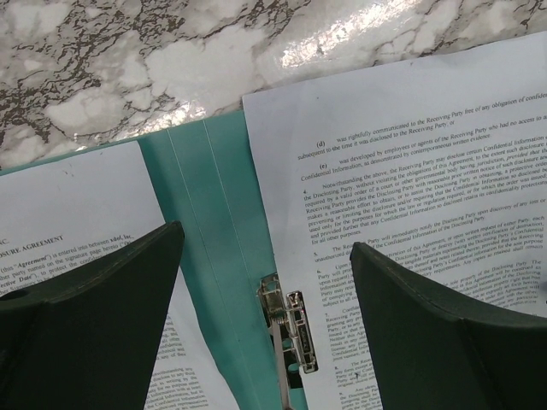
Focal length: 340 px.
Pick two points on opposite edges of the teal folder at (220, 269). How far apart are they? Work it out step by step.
True size ≈ 5.7 cm
Edges: (186, 278), (273, 256)
Apparent size = √((273 − 186)² + (278 − 256)²) = 90 px
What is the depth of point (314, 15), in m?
0.180
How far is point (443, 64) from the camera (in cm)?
19.5
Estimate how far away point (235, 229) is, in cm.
20.8
